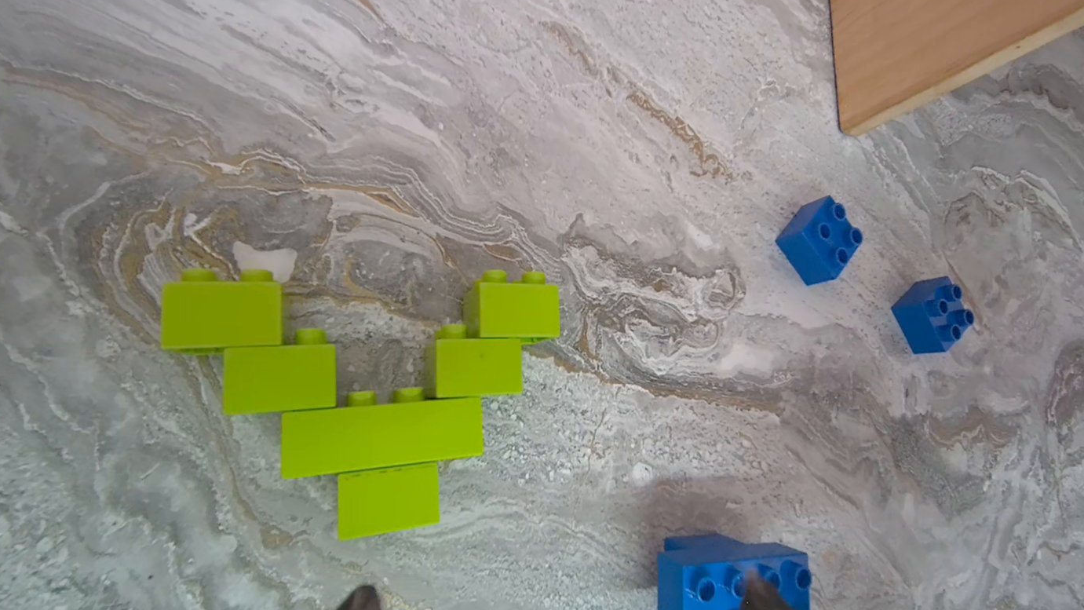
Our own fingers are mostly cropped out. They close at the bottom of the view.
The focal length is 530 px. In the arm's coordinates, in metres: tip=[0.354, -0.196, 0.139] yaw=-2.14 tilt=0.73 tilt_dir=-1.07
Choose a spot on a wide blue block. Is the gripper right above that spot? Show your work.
Wide blue block: at (703, 604)
Going straight down, the gripper lands at: (438, 493)
Error right in the image ≈ 0.095 m
Error up in the image ≈ -0.039 m
Image right, in the arm's axes = (cos(yaw), sin(yaw)) = (cos(-2.14), sin(-2.14)) = (-0.539, -0.842)
Image up, in the arm's axes = (-sin(yaw), cos(yaw)) = (0.842, -0.539)
Move = error right · image right + error up · image up = 0.095 · (-0.539, -0.842) + (-0.039) · (0.842, -0.539) = (-0.084, -0.059) m
New position = tip + move = (0.354, -0.196) + (-0.084, -0.059) = (0.270, -0.255) m
Length of the move = √((-0.084)² + (-0.059)²) = 0.103 m
Lined up (within 0.02 m)? 0.103 ≥ 0.02, so no
